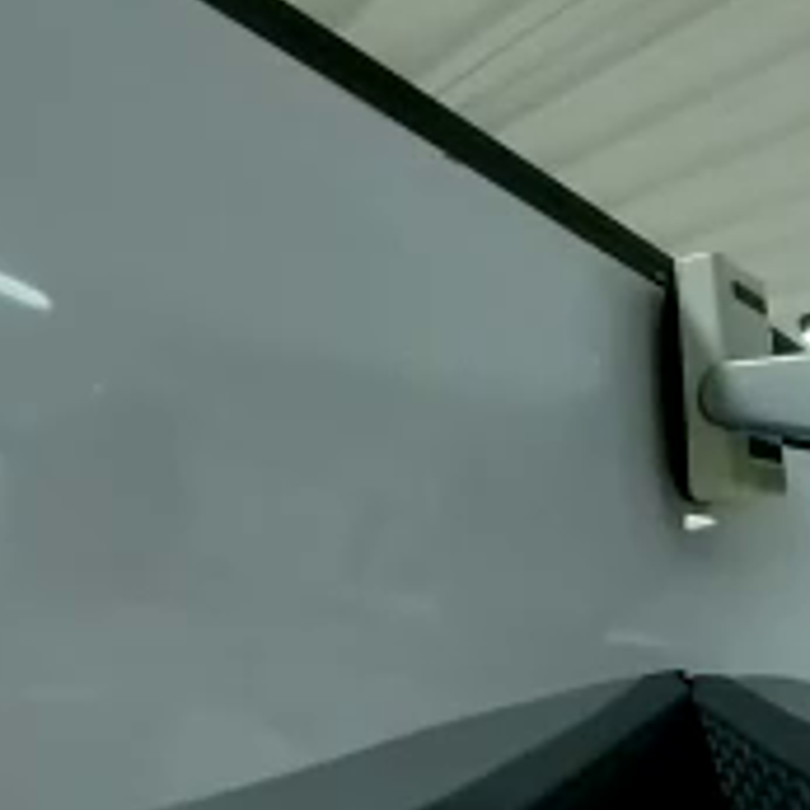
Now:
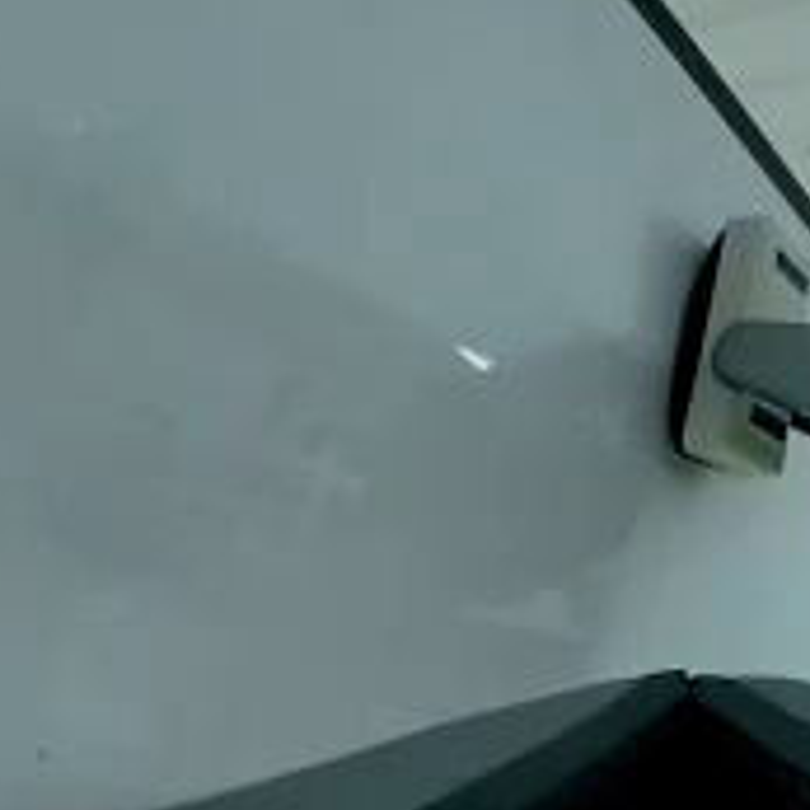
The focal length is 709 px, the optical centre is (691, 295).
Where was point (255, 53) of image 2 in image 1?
[710, 603]
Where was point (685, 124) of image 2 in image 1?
out of view
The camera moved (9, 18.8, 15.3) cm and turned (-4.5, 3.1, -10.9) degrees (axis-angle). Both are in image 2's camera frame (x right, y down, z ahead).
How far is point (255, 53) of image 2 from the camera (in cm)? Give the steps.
Same point in image 1: (710, 603)
Lens distortion: too large to triangulate
Estimated depth ≈ 18.0 cm
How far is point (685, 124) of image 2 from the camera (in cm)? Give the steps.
Same point in image 1: out of view, so can't triangulate
Estimated depth ≈ 36.6 cm
